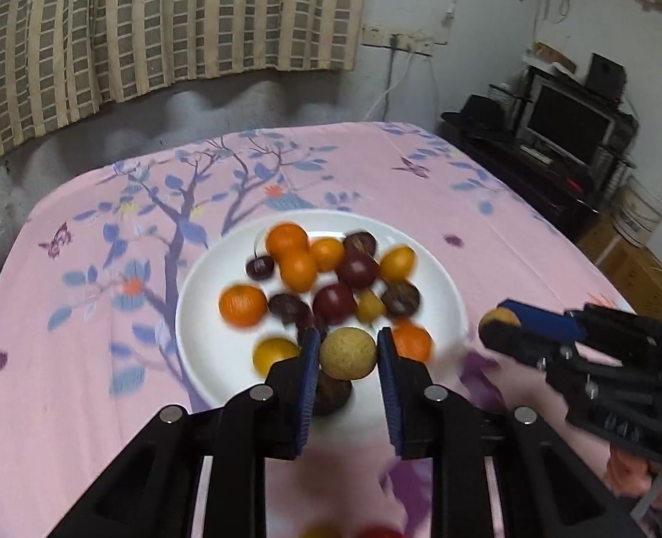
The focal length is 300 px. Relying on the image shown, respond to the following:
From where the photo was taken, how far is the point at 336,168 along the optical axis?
0.472m

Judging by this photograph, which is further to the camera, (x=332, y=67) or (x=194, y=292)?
(x=332, y=67)

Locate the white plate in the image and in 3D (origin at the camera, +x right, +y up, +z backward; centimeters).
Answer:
[201,313], at (-11.6, -4.0, -24.7)

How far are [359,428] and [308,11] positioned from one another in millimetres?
919

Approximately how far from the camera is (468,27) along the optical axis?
87.6 centimetres

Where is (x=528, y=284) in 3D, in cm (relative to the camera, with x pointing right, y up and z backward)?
(25.1, -2.1, -31.7)

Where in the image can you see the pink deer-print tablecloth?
(85, 381)

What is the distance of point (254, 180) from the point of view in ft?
1.360

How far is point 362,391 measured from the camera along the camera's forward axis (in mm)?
221

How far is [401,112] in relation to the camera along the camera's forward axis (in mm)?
1081

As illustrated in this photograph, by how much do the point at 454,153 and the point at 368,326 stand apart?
0.477 meters

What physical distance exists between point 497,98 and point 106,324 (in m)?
1.593

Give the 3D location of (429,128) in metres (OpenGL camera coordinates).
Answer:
(0.441, 0.637, -1.184)

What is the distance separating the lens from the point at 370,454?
0.189 metres

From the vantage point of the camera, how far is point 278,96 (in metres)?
0.877

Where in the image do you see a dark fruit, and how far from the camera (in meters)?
(331, 393), 0.193 meters

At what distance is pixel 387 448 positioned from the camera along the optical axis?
193 millimetres

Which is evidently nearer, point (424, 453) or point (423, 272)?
point (424, 453)

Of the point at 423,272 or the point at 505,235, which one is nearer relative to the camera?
the point at 423,272

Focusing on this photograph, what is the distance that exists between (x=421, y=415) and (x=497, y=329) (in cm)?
8.6

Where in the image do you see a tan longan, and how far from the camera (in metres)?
(348, 353), 0.113 metres
